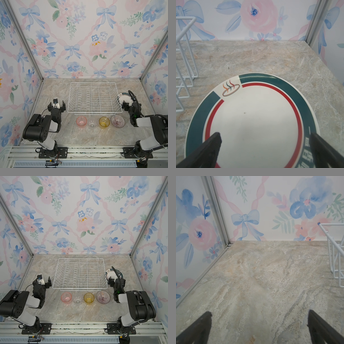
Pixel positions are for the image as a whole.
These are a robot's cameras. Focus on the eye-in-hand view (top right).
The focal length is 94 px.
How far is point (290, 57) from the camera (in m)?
0.33
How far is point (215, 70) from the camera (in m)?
0.26
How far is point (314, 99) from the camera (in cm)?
22.0
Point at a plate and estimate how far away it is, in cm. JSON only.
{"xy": [254, 113], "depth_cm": 15.8}
